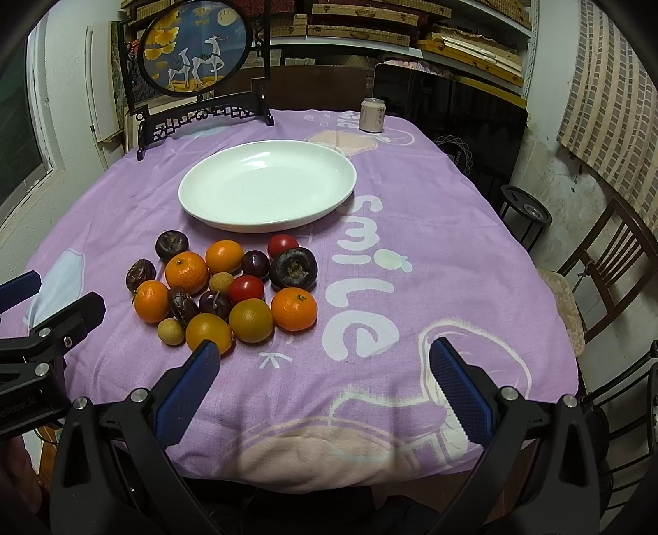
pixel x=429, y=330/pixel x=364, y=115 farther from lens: pixel x=364, y=115
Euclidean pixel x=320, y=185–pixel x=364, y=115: 35.1 cm
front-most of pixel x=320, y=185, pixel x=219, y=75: pixel x=320, y=185
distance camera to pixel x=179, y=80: 43.3 cm
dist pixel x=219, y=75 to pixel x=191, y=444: 75.3 cm
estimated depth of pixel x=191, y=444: 13.0 cm
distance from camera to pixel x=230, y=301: 20.6 cm
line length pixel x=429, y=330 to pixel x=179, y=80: 75.5 cm
